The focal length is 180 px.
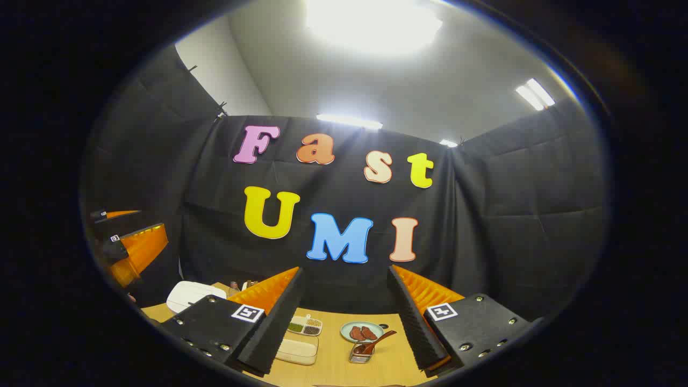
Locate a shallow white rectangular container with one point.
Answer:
[295, 350]

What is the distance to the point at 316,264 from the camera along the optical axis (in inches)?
34.44

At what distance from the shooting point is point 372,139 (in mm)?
1121

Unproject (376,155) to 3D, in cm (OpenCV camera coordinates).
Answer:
(20.0, -30.8, 107.9)

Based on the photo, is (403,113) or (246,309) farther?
(403,113)

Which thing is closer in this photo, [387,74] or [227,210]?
[227,210]

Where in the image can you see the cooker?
[193, 294]

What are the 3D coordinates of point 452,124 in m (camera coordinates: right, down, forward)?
(1.778, -1.374, 2.243)

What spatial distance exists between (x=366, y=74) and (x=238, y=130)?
1776 mm

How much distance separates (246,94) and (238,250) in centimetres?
238.5

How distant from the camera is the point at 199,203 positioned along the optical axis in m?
0.76

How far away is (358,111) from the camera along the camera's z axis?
246.8 cm

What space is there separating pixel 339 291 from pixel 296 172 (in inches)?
31.97

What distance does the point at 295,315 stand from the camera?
0.66 meters

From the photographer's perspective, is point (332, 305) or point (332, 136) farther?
point (332, 136)

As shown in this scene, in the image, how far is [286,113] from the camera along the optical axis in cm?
264.5

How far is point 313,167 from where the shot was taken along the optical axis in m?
0.97

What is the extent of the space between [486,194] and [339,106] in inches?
97.03

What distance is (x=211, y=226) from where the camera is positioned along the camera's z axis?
0.78 meters

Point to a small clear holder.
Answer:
(358, 357)
